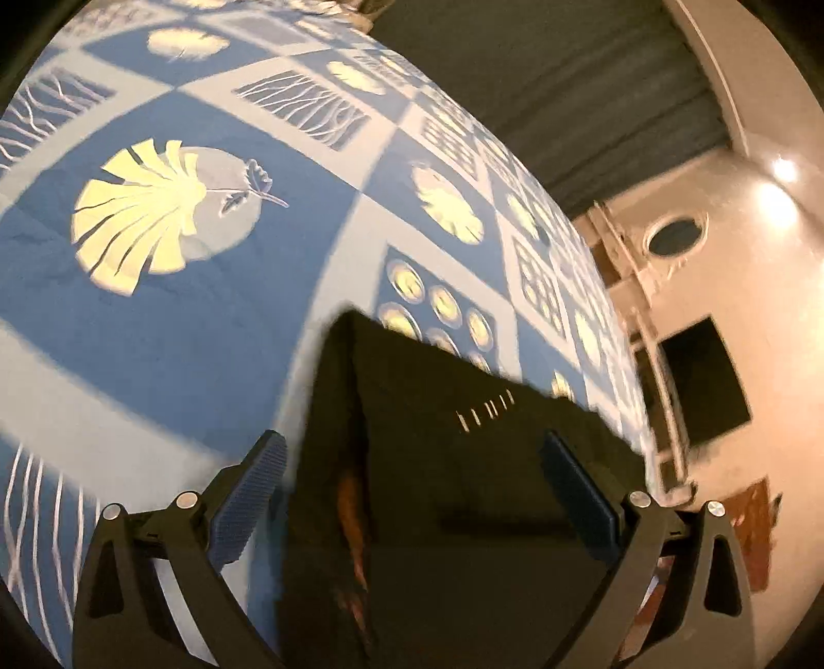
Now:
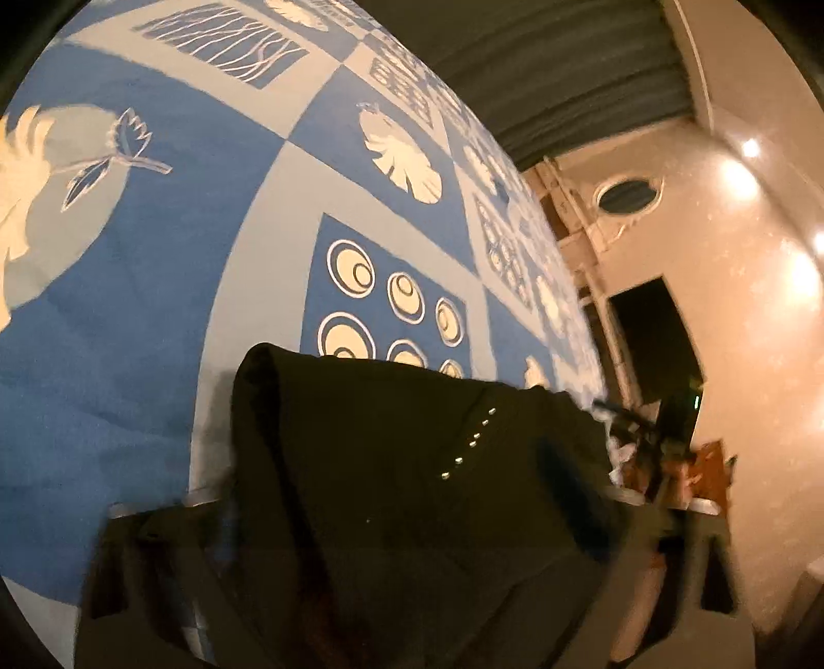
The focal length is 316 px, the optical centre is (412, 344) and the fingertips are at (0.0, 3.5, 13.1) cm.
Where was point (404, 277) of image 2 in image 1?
[446, 294]
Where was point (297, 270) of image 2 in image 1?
[369, 278]
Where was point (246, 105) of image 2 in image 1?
[329, 163]
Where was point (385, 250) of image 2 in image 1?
[433, 274]
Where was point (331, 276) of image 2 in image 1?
[393, 285]
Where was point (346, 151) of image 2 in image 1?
[403, 200]
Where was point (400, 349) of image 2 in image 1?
[440, 340]
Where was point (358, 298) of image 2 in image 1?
[411, 304]
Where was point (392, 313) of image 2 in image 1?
[435, 317]
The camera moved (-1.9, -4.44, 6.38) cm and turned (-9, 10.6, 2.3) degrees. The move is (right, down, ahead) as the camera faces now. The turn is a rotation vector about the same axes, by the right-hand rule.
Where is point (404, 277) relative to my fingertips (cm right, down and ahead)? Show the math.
Same point in image 1: (446, 294)
Lens distortion: small
Without the rotation = (446, 294) rotated by (9, -10.6, -2.3) degrees = (384, 241)
Parallax in y = 241 - 277 = -36 px
Pixels from centre = 241 - 344 = -103 px
Depth = (focal length × move down - pixels from centre × move ahead) / parallax = (316 × (-4.44) - (-103) × 6.38) / (-36) = (-1403.04 - (-657.14)) / (-36) = -745.9 / (-36) = 20.7 cm
Right of the camera = (x - centre x) × depth / focal length = (404 - 412) × 20.7 / 316 = -0.5 cm
Down from the camera = (y - centre y) × depth / focal length = (277 - 344) × 20.7 / 316 = -4.4 cm
Offset = (right, down, depth) - fingertips = (-0.5, -4.4, 20.7) - (0.0, 3.5, 13.1) = (-0.5, -7.9, 7.6) cm
If I closed now, would that point be between the fingertips? no
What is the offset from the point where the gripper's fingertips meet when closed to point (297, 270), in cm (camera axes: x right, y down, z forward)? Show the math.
Same point in image 1: (369, 278)
Lens distortion: small
Without the rotation = (369, 278) rotated by (9, -10.6, -2.3) degrees = (299, 223)
Parallax in y = 223 - 270 = -47 px
Pixels from centre = 223 - 344 = -121 px
Depth = (focal length × move down - pixels from centre × move ahead) / parallax = (316 × (-4.44) - (-121) × 6.38) / (-47) = (-1403.04 - (-771.98)) / (-47) = -631.06 / (-47) = 13.4 cm
Right of the camera ≈ -5.2 cm
Down from the camera ≈ -3.4 cm
Offset = (right, down, depth) - fingertips = (-5.2, -3.4, 13.4) - (0.0, 3.5, 13.1) = (-5.2, -6.9, 0.3) cm
If I closed now, would that point be between the fingertips? no
